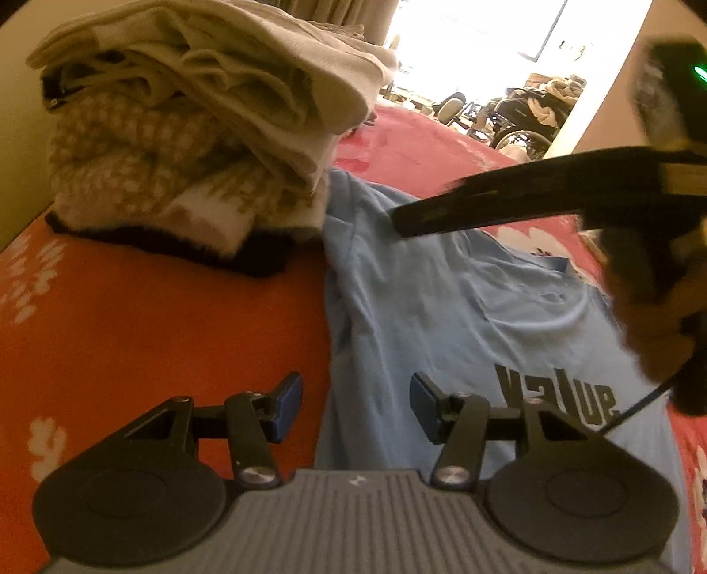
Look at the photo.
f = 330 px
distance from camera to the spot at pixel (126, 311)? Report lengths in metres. 0.166
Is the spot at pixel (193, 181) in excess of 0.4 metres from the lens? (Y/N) N
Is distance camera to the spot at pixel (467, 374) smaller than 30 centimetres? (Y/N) Y
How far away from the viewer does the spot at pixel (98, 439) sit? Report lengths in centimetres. 11.8
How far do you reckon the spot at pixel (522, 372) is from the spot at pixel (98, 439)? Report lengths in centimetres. 29.8
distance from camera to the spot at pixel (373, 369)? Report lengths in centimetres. 18.2
